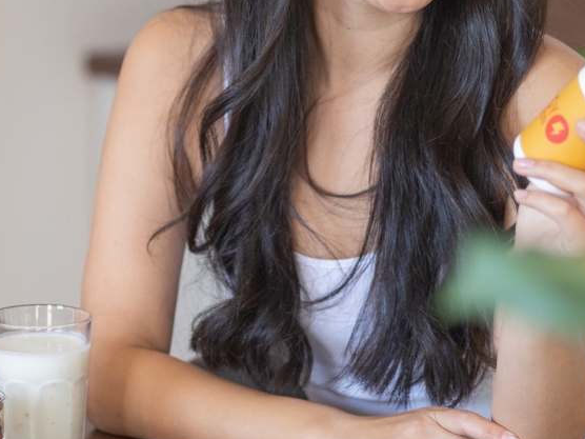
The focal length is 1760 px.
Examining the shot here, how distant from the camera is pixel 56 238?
319cm

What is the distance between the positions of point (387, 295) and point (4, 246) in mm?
1592

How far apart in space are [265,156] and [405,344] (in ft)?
0.73

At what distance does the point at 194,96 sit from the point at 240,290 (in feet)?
0.62

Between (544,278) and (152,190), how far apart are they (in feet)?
4.15

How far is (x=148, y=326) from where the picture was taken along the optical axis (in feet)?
5.21

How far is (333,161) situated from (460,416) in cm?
50

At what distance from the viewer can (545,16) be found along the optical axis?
5.56ft

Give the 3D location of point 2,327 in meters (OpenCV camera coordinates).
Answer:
(-0.21, 0.08, 1.26)

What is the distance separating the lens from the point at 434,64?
170cm

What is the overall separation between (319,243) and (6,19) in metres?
1.47

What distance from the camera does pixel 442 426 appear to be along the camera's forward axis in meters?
1.26

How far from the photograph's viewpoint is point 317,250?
1678 millimetres

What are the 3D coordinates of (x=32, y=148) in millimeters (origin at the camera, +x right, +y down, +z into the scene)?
(-462, -125, 3105)

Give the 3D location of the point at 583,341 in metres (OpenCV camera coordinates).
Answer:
(0.24, 0.10, 1.48)

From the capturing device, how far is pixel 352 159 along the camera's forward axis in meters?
1.71

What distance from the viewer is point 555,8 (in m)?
3.28

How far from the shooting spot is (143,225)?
1624 millimetres
